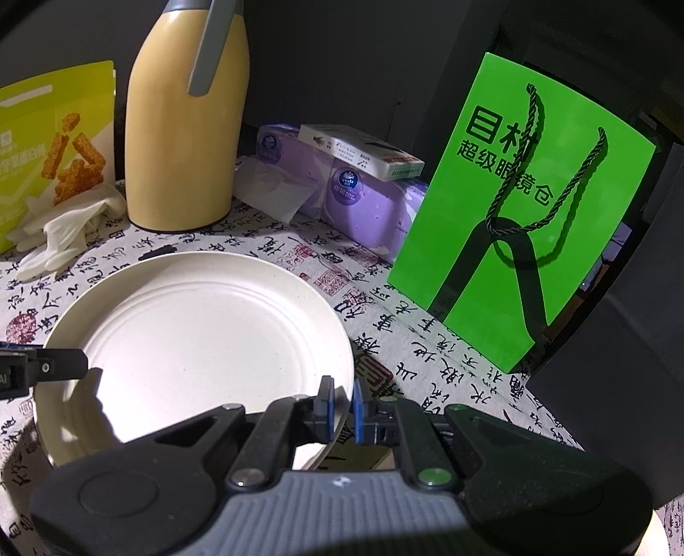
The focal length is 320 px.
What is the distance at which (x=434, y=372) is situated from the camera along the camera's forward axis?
27.3 cm

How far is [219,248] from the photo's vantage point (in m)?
0.324

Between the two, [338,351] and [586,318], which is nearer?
[338,351]

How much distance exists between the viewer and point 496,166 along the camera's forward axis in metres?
0.239

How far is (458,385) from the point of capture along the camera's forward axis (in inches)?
10.59

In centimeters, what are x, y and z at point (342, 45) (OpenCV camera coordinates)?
(0.0, -231.9, 209.9)

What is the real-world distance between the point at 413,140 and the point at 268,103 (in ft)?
5.419

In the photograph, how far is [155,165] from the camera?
26.6 cm

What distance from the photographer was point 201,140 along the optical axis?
27.0 cm

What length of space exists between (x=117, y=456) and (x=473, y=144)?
0.314 m

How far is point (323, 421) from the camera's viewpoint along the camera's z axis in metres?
0.097

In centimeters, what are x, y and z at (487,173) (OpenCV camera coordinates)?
(13.0, -12.1, 24.7)

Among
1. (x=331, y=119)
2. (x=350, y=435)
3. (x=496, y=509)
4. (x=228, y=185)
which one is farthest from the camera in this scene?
(x=331, y=119)

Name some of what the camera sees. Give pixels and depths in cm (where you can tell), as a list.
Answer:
- green paper bag [526, 223]
- plate [201, 338]: 17.8 cm
- tall yellow flask [184, 128]: 24.9 cm

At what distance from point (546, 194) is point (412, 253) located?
0.506 feet

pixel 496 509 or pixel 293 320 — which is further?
pixel 293 320

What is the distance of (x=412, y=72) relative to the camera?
197.1 centimetres

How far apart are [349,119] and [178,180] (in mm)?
2673
